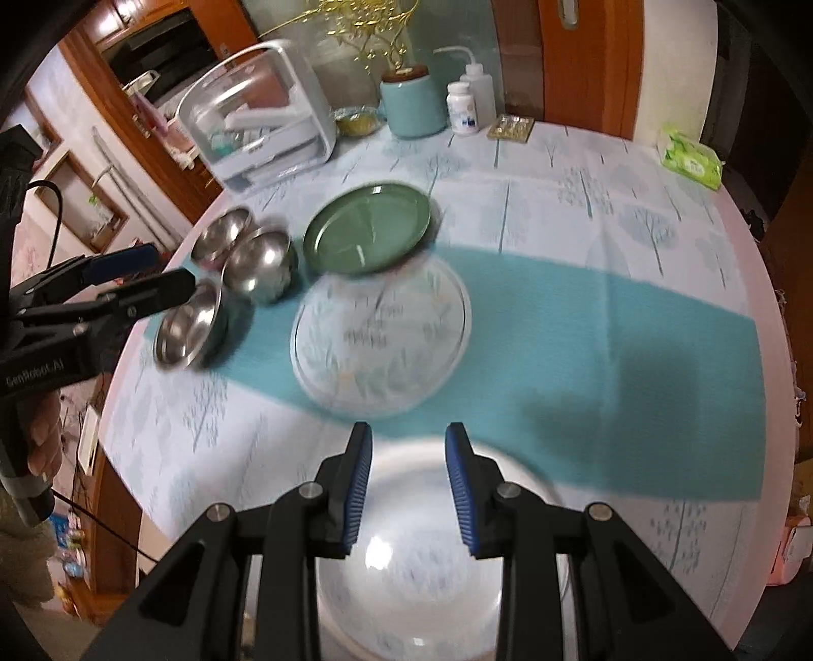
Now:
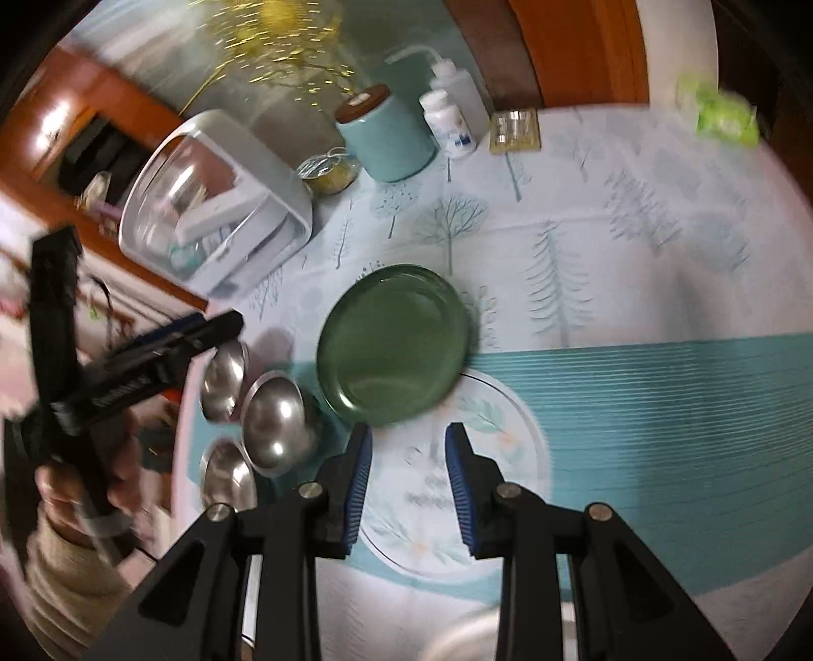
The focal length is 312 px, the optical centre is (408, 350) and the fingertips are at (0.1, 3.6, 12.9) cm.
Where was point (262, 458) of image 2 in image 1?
[235, 287]
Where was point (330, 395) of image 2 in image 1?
[308, 255]
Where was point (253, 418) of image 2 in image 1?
[241, 254]
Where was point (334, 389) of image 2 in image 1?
[313, 251]
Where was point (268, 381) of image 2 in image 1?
[265, 233]
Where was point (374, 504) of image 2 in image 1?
[317, 340]
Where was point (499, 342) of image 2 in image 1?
[451, 239]
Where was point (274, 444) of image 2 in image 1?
[249, 281]
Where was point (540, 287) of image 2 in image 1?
[492, 215]
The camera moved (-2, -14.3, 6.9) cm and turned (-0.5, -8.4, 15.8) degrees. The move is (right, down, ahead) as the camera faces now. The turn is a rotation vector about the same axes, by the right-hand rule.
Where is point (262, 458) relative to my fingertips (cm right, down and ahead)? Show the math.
Match in image 1: (235, 287)
Lens distortion: too large to triangulate
Depth by eye: about 30.2 cm
Right of the camera: about -16.0 cm
Down from the camera: about 11.9 cm
From the fingertips = (right, down, depth) - fingertips = (-16.0, 11.9, 30.2) - (0.1, 3.6, 12.9) = (-16.1, 8.3, 17.3) cm
Would closing now pinch that exact spot? no
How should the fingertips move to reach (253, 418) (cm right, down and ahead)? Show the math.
Match in image 1: (241, 254)
Lens distortion: too large to triangulate
Depth by eye: about 32.4 cm
Right of the camera: about -18.0 cm
Down from the camera: about 7.9 cm
From the fingertips = (right, down, depth) - fingertips = (-18.0, 7.9, 32.4) - (0.1, 3.6, 12.9) = (-18.1, 4.3, 19.5) cm
Would closing now pinch that exact spot? no
